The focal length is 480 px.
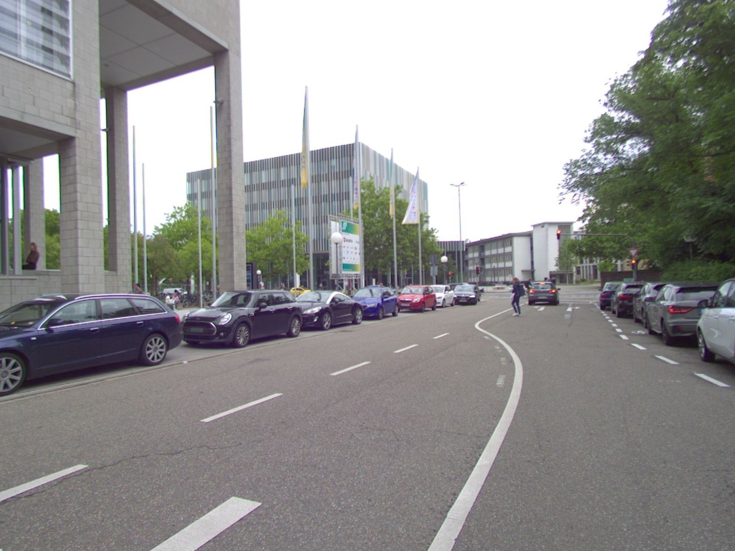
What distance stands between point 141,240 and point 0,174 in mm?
29183

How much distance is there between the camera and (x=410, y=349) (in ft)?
37.0

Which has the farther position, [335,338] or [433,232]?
[433,232]

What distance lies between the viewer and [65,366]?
762 centimetres

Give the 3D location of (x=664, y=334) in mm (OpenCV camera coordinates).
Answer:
(6704, 1311, 11377)

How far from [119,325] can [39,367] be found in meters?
1.59

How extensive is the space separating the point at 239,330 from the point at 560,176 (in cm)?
2834

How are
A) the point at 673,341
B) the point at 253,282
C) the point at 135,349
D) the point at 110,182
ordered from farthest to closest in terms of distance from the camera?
the point at 253,282, the point at 110,182, the point at 673,341, the point at 135,349

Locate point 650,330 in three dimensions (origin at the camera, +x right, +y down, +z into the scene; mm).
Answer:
(7834, 1486, 13888)

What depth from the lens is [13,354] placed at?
6.94 m

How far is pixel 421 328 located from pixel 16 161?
1330 centimetres

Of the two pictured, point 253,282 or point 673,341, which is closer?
point 673,341

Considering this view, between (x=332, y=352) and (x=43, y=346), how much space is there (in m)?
5.92

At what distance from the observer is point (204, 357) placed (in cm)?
1064

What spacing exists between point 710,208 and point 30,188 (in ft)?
83.8

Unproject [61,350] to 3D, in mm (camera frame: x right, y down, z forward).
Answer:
(-5071, 1212, 7540)

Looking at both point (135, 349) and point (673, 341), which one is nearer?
point (135, 349)

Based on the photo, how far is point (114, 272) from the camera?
17.2m

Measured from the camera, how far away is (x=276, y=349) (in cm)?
1220

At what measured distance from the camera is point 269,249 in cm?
5348

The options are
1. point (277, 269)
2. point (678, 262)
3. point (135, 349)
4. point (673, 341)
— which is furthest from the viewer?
point (277, 269)

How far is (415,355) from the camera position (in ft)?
33.7

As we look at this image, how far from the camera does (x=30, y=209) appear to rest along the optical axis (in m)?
19.5
